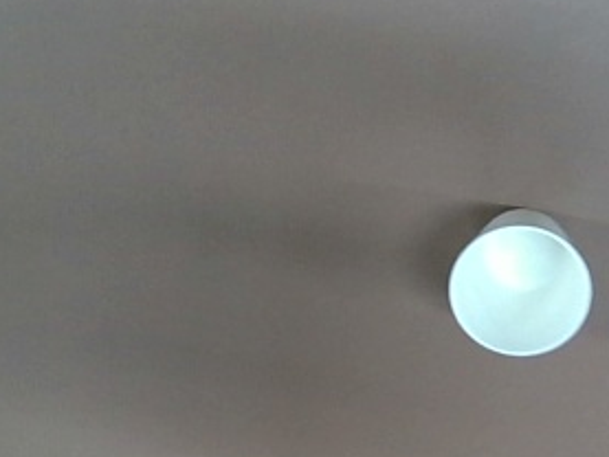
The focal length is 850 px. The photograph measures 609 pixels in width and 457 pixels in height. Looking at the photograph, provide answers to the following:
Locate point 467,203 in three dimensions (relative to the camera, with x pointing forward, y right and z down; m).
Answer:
(0.537, 0.103, -0.016)

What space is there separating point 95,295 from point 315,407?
17.5 centimetres

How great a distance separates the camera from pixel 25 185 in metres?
0.617

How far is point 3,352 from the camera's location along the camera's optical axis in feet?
2.170

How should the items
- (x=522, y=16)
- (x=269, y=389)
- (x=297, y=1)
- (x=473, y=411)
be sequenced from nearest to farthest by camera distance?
1. (x=522, y=16)
2. (x=297, y=1)
3. (x=473, y=411)
4. (x=269, y=389)

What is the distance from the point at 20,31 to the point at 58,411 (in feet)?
0.898

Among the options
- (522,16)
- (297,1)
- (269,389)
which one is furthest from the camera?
(269,389)

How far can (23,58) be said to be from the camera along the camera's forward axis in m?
0.593

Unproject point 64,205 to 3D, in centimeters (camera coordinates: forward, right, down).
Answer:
(61.4, -16.1, -1.3)

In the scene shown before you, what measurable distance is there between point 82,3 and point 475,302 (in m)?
0.308

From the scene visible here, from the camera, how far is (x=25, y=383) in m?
0.664

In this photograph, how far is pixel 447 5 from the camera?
0.511 metres

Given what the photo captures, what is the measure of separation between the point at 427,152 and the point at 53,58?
24.7 centimetres

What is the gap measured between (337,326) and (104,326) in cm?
17.3

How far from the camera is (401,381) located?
0.581m

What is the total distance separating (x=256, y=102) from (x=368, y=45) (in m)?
0.080

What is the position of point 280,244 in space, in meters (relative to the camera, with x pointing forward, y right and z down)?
(0.579, -0.015, 0.012)

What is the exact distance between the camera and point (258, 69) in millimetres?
552

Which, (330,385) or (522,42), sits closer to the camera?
(522,42)

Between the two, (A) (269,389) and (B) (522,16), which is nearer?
(B) (522,16)

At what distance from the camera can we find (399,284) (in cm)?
56.3

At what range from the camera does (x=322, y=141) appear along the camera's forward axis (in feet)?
1.813
